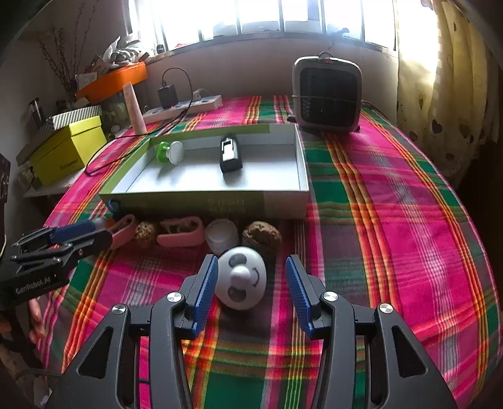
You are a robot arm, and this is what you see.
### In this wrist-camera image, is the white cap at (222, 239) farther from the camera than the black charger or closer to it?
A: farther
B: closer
B

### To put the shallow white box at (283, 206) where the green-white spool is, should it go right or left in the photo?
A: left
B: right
A

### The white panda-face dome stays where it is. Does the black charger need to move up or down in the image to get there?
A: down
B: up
A

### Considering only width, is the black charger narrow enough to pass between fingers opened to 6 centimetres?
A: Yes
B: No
A

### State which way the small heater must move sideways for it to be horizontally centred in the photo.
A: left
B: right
A

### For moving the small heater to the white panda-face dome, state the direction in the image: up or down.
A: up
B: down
B

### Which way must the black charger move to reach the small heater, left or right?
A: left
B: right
B

